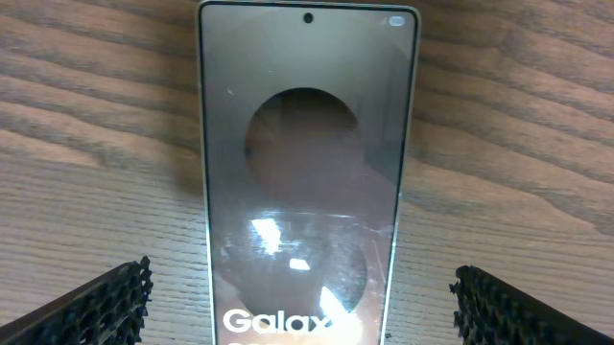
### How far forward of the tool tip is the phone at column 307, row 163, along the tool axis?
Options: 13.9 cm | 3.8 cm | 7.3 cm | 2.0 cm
3.8 cm

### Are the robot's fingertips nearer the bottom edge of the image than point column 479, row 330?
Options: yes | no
no

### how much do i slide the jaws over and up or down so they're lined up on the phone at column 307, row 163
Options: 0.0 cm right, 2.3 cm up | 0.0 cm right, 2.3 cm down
0.0 cm right, 2.3 cm up

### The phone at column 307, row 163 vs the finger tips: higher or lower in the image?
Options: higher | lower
higher

